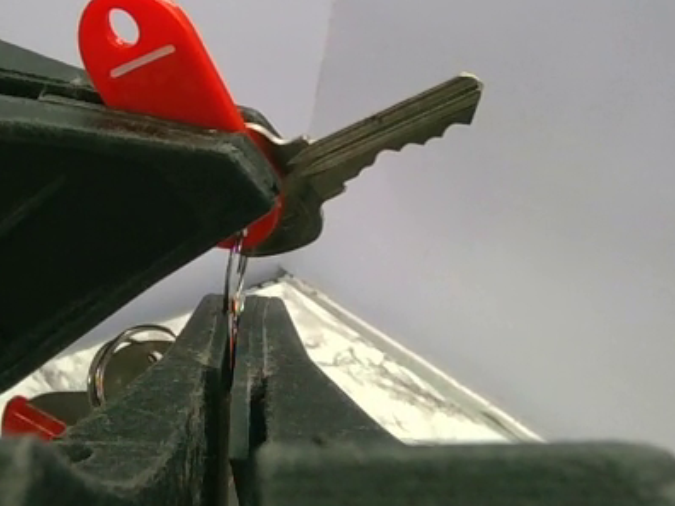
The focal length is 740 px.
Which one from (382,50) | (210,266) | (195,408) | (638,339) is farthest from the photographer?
(210,266)

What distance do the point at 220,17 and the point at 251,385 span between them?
0.713 meters

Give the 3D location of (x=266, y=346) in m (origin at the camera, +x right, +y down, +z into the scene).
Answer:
(-0.011, 0.014, 0.113)

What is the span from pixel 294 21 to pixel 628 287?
45.2cm

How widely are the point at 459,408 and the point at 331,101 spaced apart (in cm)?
38.9

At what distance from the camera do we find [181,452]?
7.5cm

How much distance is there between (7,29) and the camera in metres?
0.587

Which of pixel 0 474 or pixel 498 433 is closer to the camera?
pixel 0 474

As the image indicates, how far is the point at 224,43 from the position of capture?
772mm

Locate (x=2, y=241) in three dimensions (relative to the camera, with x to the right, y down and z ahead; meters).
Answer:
(-0.060, -0.002, 0.127)

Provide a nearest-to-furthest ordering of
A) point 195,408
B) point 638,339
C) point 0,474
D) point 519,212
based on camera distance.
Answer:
point 0,474, point 195,408, point 638,339, point 519,212

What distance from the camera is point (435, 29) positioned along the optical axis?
0.779 meters

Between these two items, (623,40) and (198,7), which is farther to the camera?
(198,7)

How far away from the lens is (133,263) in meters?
0.126

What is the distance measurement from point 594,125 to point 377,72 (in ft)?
0.842

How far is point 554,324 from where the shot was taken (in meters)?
0.777

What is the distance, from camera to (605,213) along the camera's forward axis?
711mm

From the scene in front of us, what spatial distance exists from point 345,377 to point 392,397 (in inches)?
2.25

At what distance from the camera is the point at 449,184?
81.8 centimetres

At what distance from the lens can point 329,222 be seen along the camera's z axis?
952 millimetres

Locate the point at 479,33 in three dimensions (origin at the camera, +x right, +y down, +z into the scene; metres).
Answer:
(0.142, -0.221, 0.746)

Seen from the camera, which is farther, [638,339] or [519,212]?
[519,212]

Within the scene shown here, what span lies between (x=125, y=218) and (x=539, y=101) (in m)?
0.660
